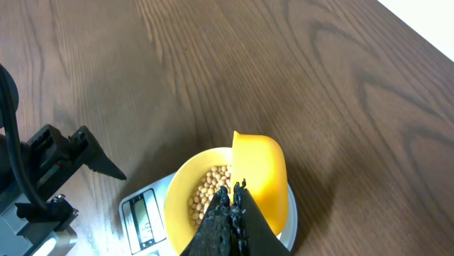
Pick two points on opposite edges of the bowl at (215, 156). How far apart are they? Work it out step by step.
Physical span ≈ 9.7 cm
Edge pixels: (167, 236), (213, 148)
Span in pixels = sqrt((213 - 167)^2 + (236 - 148)^2) = 99 px
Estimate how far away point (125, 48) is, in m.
0.45
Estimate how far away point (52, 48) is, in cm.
50.2
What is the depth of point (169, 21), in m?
0.44
